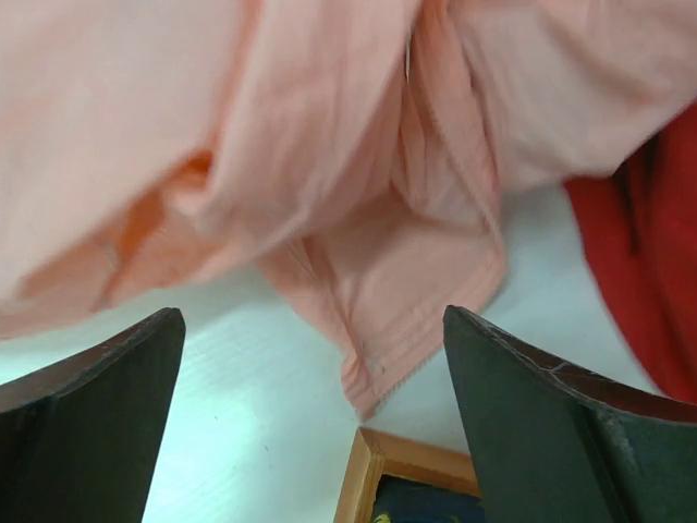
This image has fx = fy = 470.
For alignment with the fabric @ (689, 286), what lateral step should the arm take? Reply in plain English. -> Relative to the jaws, the side-to-side position of the fabric @ (689, 286) is 14.2 cm to the right.
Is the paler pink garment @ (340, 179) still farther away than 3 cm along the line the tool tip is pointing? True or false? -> true
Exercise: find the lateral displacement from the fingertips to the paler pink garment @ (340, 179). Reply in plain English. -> The side-to-side move that centers the gripper on the paler pink garment @ (340, 179) is 1.0 cm to the right.
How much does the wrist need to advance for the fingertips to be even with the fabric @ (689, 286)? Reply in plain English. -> The forward distance from the fingertips along the gripper's pointing direction to the fabric @ (689, 286) is 2.3 cm.
